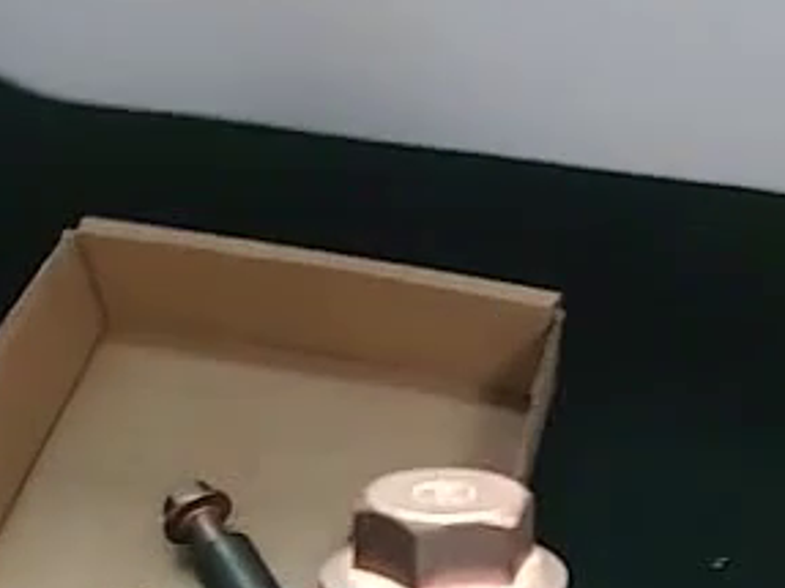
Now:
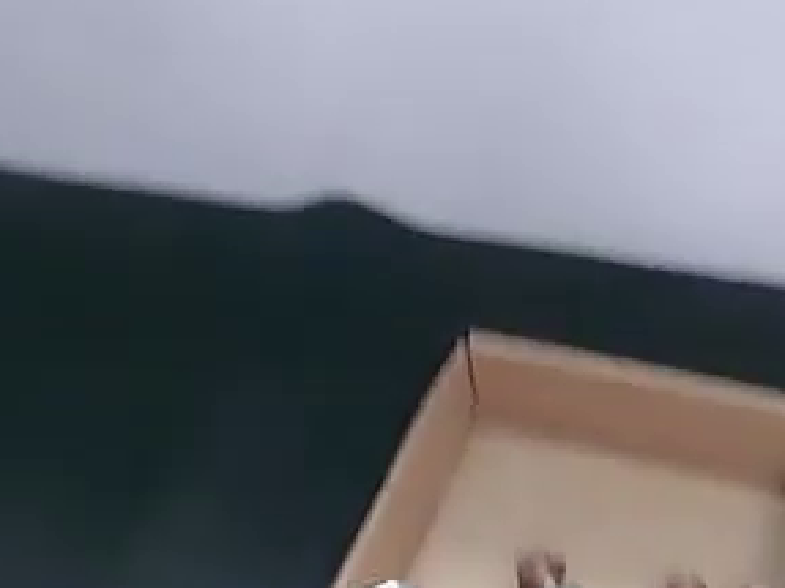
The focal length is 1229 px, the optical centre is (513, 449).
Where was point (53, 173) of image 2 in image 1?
out of view
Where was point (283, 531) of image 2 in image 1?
out of view
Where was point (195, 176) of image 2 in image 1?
out of view
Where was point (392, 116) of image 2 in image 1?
out of view
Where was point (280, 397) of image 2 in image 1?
out of view
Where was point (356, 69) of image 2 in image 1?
out of view
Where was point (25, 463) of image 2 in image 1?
out of view
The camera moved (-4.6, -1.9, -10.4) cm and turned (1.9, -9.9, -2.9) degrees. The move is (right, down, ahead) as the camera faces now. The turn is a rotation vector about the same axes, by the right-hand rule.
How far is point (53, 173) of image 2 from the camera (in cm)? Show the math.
Same point in image 1: out of view, so can't triangulate
Depth ≈ 70.4 cm
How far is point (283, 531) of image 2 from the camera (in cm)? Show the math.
Same point in image 1: out of view, so can't triangulate
Depth ≈ 51.2 cm
